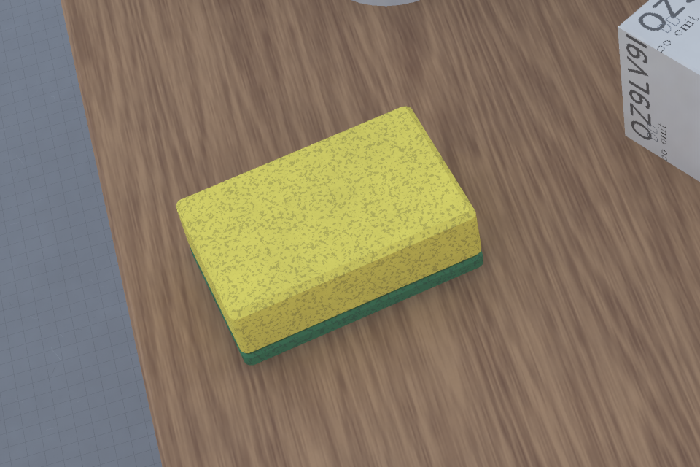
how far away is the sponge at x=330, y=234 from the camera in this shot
0.655 m

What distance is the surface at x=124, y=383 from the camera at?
1.474 m

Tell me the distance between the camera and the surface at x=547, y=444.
0.627 m

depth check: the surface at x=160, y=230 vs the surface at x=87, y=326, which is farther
The surface at x=87, y=326

